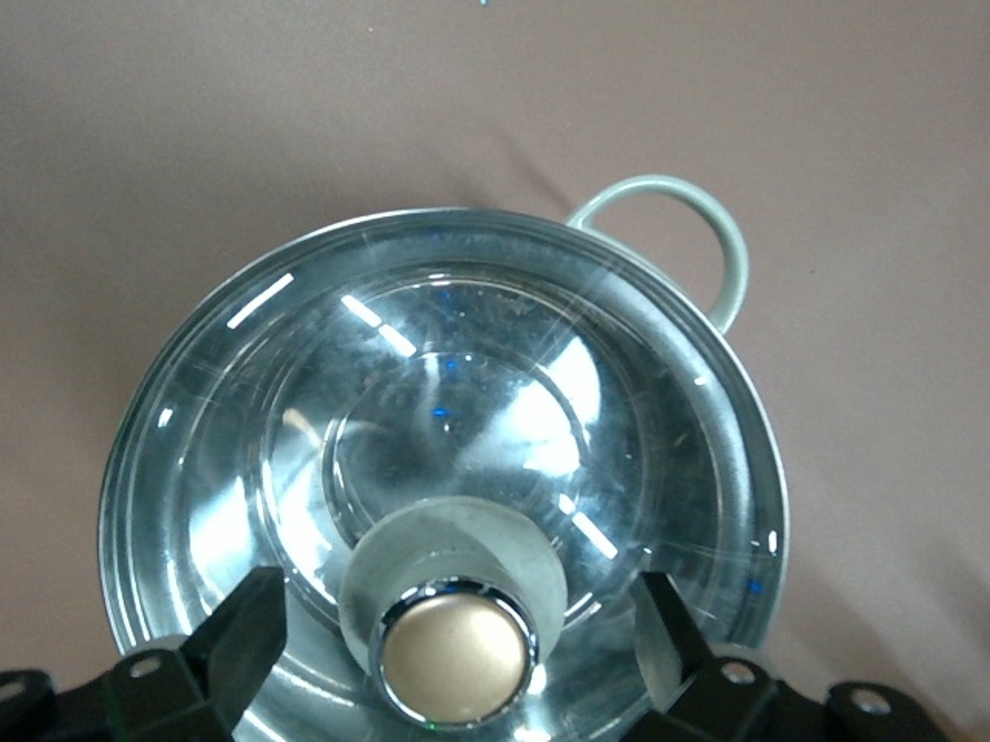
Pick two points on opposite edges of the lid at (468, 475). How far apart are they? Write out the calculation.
Physical size ≈ 22.8 cm
Edge pixels: (107, 475), (780, 475)
Size in the image = 780 − 107 = 673 px
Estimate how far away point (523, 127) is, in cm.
31.8
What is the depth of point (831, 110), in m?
0.328
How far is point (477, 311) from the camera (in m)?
0.276
